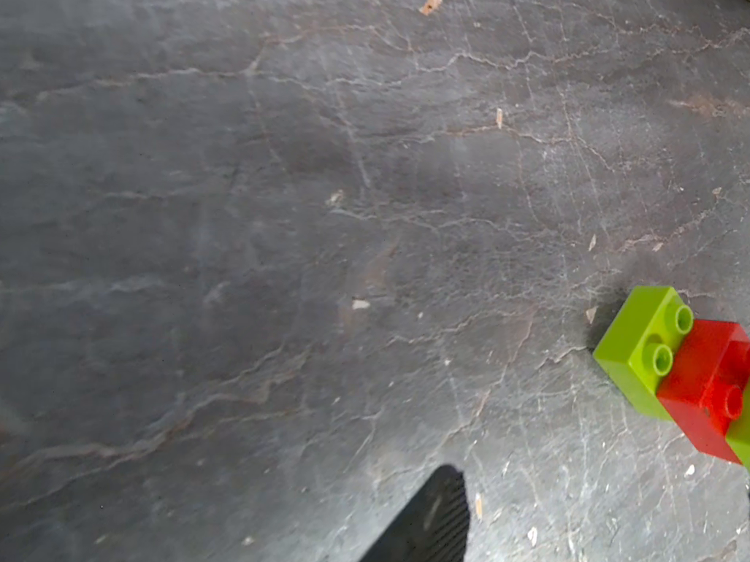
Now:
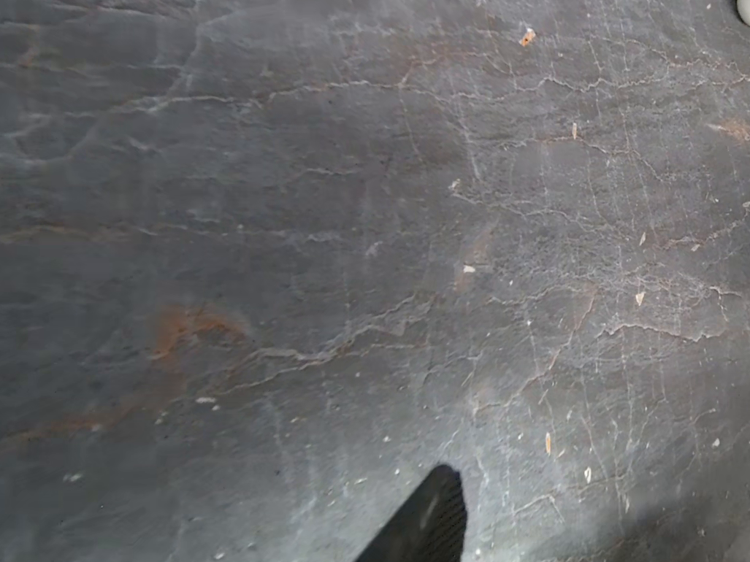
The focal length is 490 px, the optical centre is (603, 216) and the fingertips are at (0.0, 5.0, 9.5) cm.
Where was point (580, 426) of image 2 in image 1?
[520, 479]
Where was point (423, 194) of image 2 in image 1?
[289, 213]
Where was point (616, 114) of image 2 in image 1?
[553, 94]
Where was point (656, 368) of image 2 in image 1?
[614, 395]
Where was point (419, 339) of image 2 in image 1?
[291, 403]
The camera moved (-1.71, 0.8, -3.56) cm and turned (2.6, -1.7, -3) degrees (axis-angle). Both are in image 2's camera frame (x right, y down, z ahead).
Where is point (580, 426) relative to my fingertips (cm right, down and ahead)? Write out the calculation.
In image 1: (520, 479)
Lens distortion: small
Corrected for the turn = (520, 479) rotated by (-2.6, 1.7, 3) degrees = (518, 502)
Parallax in y = 502 - 426 = 76 px
Pixels from centre = 502 - 216 = 286 px
Depth = (focal length * move down - pixels from centre * move ahead) / parallax = (490 * 0.8 - 286 * (-3.56)) / 76 = (392 - (-1018.16)) / 76 = 1410.16 / 76 = 18.6 cm
Right of the camera ≈ -0.9 cm
Down from the camera ≈ 7.5 cm
Offset = (right, down, depth) - fingertips = (-0.9, 7.5, 18.6) - (0.0, 5.0, 9.5) = (-0.9, 2.5, 9.1) cm
Between the fingers? no
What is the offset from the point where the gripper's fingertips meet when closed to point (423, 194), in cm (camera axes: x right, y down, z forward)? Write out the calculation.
In image 1: (289, 213)
Lens distortion: small
Corrected for the turn = (289, 213) rotated by (-2.6, 1.7, 3) degrees = (309, 219)
Parallax in x = 309 - 423 = -114 px
Pixels from centre = 309 - 603 = -294 px
Depth = (focal length * move right - pixels from centre * move ahead) / parallax = (490 * (-1.71) - (-294) * (-3.56)) / (-114) = (-837.9 - 1046.64) / (-114) = -1884.54 / (-114) = 16.5 cm
Right of the camera = (x - centre x) * depth / focal length = (423 - 603) * 16.5 / 490 = -6.1 cm
Down from the camera = (y - centre y) * depth / focal length = (194 - 216) * 16.5 / 490 = -0.7 cm
Offset = (right, down, depth) - fingertips = (-6.1, -0.7, 16.5) - (0.0, 5.0, 9.5) = (-6.1, -5.7, 7.0) cm
Between the fingers? no
